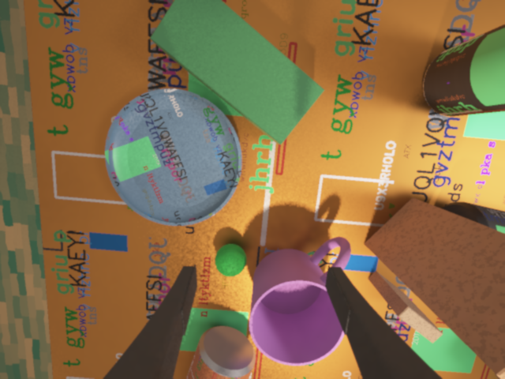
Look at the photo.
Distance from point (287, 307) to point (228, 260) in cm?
10 centimeters

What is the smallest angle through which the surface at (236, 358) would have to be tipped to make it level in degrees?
90°

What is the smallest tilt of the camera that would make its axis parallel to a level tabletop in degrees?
78°

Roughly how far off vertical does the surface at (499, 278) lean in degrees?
0°

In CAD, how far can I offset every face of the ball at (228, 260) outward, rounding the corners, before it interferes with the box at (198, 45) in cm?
12 centimeters

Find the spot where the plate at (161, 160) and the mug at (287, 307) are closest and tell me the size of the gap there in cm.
8 centimeters

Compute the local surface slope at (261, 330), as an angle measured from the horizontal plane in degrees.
87°

